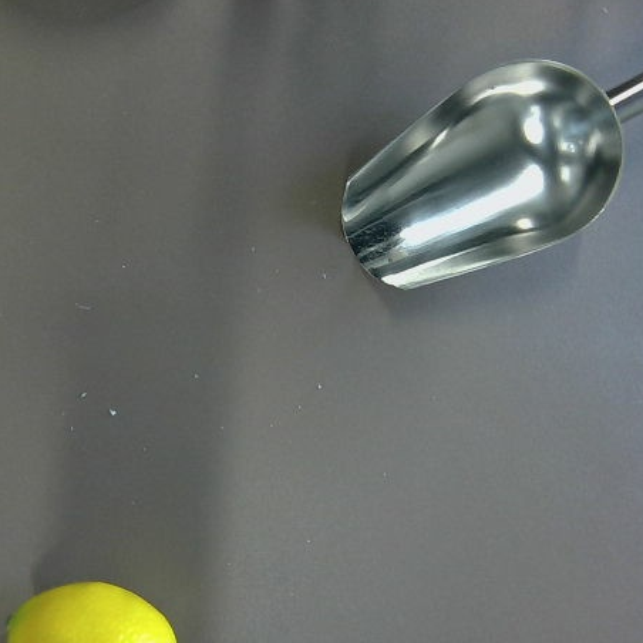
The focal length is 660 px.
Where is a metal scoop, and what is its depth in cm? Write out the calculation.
Position in the image: (485, 174)
Opposite edges: (515, 64), (589, 222)
Apparent span = √((589 - 515)² + (222 - 64)²) = 174 px
Physical span ≈ 9.2 cm
Depth = focal length × physical span / apparent span = 660 × 9.2 / 174 = 34.9 cm
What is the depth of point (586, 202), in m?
0.347
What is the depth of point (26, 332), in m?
0.378
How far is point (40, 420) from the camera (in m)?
0.376
